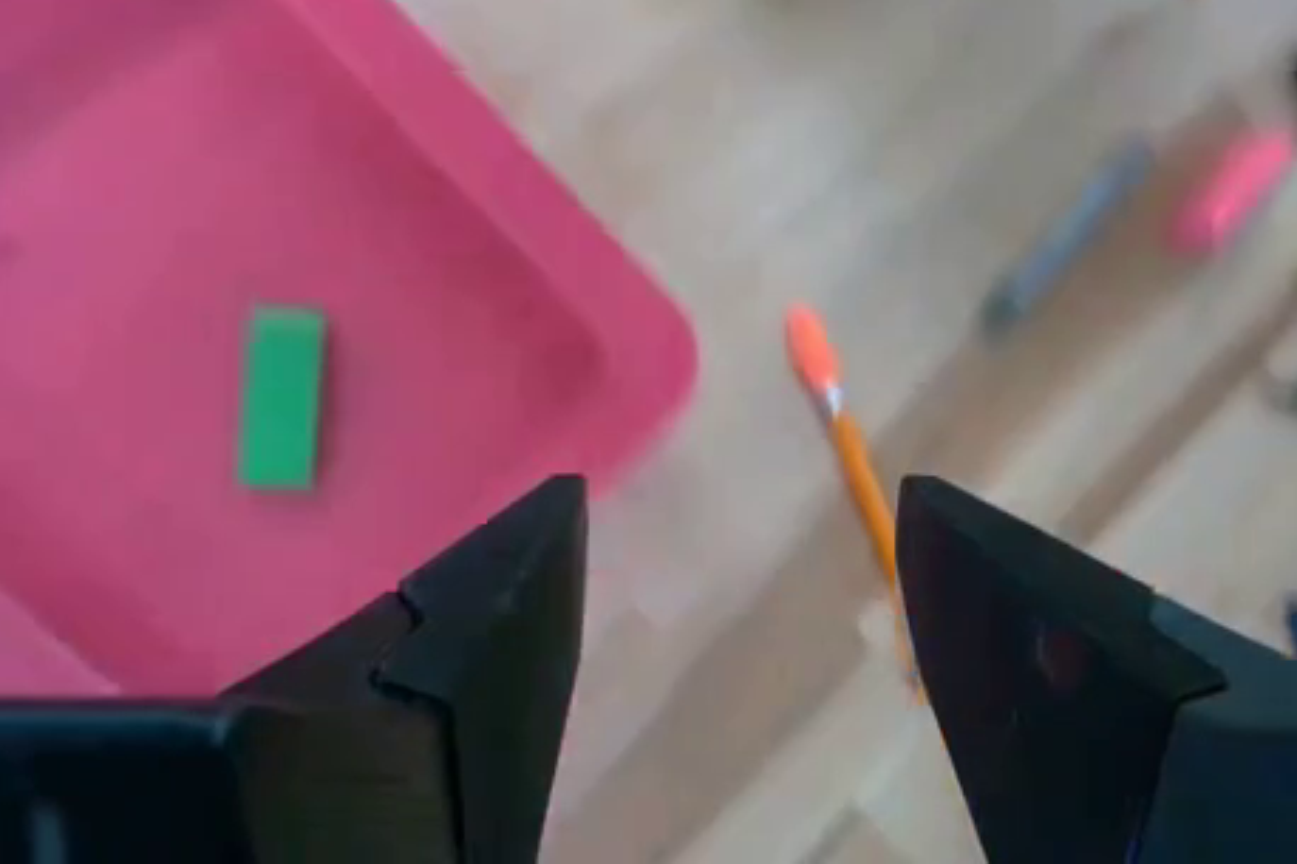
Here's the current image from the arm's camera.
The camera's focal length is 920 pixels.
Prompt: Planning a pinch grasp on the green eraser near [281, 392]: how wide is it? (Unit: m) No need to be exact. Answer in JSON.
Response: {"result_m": 0.02}

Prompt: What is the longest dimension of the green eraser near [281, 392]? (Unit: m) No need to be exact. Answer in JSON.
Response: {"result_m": 0.05}

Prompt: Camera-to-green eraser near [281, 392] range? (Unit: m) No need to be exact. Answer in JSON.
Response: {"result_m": 0.26}

